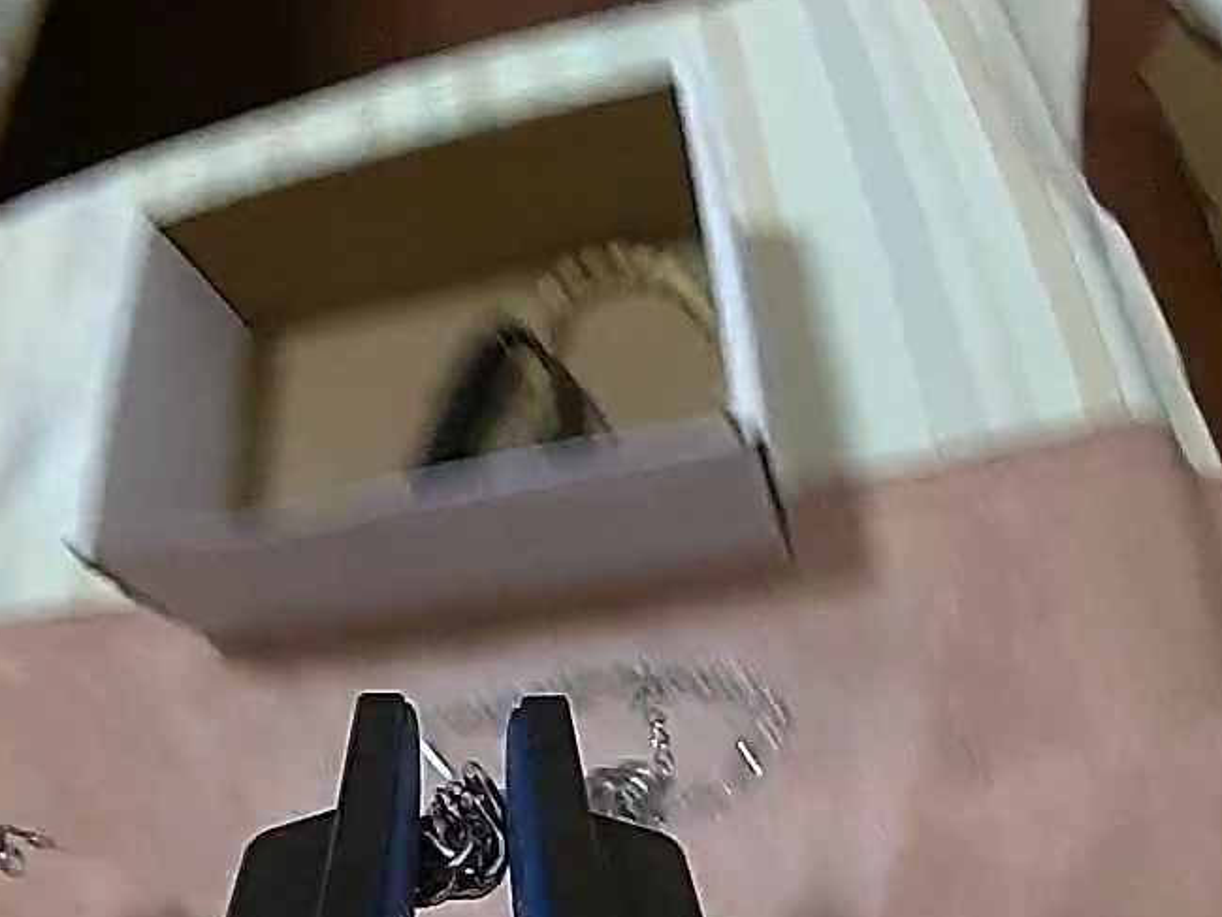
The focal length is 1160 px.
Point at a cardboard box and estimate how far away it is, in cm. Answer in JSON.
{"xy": [294, 330], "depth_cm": 40.3}
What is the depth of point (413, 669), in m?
0.33
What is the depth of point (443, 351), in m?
0.38
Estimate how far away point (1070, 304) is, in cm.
30.5
